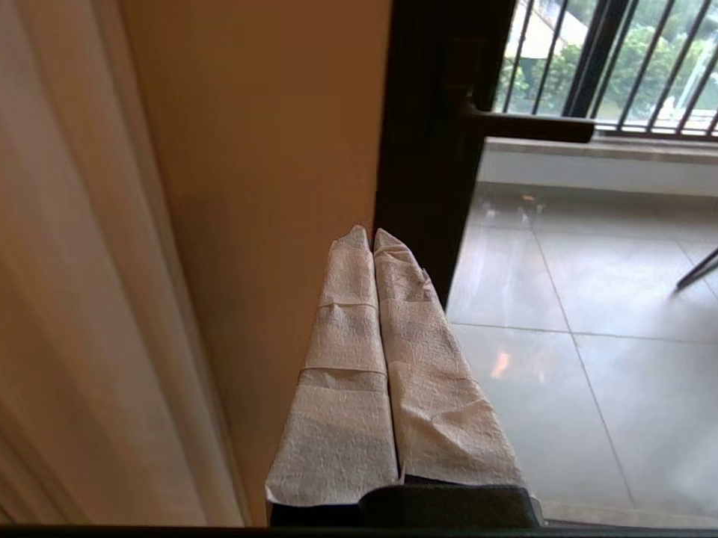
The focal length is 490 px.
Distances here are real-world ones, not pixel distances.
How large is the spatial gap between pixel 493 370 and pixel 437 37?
128.7 cm

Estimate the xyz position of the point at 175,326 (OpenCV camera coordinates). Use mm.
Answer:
(-173, 55, 449)

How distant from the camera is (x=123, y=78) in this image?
33.9 centimetres

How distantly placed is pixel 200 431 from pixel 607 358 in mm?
1472

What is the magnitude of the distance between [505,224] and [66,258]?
6.575 feet

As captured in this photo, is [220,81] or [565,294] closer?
[220,81]

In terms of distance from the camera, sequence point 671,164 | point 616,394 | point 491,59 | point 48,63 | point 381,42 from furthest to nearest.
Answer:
point 671,164 > point 616,394 > point 491,59 > point 381,42 > point 48,63

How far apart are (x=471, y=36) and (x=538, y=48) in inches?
71.21

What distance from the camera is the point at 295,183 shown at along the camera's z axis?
0.441 metres

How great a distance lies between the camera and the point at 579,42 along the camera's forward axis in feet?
6.491

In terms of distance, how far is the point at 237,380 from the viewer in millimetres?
637

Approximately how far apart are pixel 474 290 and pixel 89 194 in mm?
1632

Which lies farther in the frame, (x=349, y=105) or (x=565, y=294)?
(x=565, y=294)

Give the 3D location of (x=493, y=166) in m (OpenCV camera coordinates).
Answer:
(0.605, -0.458, 2.229)

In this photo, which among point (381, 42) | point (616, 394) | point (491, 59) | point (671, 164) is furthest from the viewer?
point (671, 164)

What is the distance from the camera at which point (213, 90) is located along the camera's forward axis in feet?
1.252

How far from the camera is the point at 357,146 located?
42.0 cm

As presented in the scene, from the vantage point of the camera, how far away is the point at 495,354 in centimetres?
160.7

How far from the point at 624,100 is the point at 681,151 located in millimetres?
330

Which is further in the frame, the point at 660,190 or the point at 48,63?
the point at 660,190

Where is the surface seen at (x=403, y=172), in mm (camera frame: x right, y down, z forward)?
(48, -102, 527)

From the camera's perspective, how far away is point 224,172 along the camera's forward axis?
0.431m

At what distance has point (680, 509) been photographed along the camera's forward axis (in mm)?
1269
